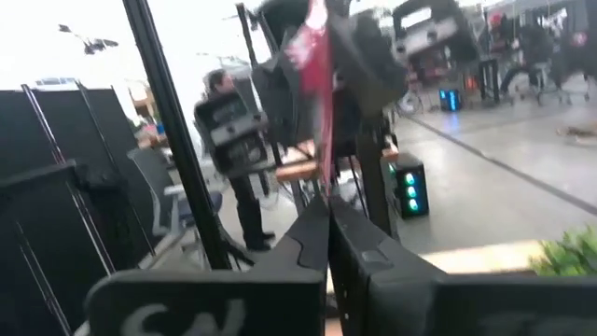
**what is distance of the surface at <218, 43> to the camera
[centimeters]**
approx. 402.4 cm

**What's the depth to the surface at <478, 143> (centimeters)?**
approx. 384.5 cm

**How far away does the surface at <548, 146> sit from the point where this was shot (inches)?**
approx. 129.3 in

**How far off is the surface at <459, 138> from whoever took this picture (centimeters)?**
approx. 421.8 cm

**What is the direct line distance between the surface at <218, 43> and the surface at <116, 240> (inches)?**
approx. 109.3 in

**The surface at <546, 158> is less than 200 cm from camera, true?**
nope

